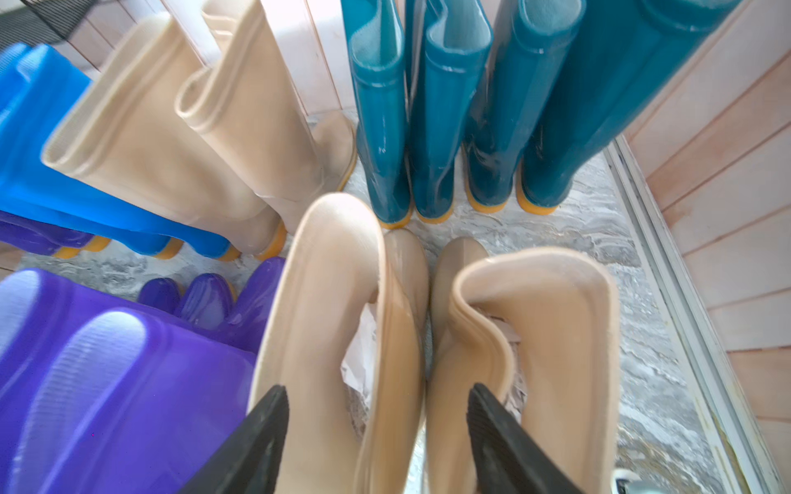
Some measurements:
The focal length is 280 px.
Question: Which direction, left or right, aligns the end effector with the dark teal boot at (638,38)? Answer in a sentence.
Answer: Relative to the end effector, the dark teal boot at (638,38) falls on the right.

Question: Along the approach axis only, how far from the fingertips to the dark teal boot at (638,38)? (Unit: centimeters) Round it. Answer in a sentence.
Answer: The approach depth from the fingertips to the dark teal boot at (638,38) is about 16 centimeters.

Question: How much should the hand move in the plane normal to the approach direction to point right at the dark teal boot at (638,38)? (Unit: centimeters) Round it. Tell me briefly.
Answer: You'd move 17 centimeters right and 12 centimeters up.

